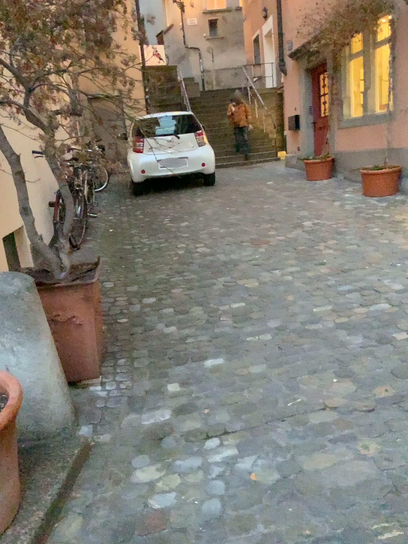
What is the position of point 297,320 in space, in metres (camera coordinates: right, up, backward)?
(0.61, -0.35, -2.90)

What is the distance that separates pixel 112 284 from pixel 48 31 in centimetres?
256

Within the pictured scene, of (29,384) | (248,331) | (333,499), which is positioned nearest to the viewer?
(333,499)

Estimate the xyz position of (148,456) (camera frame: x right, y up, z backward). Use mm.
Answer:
(-225, -789, -1856)

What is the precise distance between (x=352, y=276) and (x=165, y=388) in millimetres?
1857

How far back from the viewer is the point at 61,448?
1.86 metres

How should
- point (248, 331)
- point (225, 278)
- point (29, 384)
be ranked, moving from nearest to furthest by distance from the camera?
point (29, 384) → point (248, 331) → point (225, 278)

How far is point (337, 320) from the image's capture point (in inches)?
111

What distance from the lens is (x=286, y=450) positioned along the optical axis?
69.9 inches

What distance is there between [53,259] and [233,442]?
129 cm

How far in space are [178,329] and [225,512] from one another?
1.55m

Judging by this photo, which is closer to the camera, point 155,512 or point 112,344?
point 155,512

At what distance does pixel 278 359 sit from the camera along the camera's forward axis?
2.48m

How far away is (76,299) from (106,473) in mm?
844

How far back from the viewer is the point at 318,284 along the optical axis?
134 inches

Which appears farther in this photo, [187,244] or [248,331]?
[187,244]

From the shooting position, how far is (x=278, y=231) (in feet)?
16.3

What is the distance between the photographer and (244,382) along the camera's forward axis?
7.55 ft

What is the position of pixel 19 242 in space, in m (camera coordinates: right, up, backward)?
(-1.56, 0.20, -3.81)

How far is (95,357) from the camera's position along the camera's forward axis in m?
2.46

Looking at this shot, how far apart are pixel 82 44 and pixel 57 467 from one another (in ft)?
5.50

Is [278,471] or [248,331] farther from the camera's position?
[248,331]

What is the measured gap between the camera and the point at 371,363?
2.31 meters
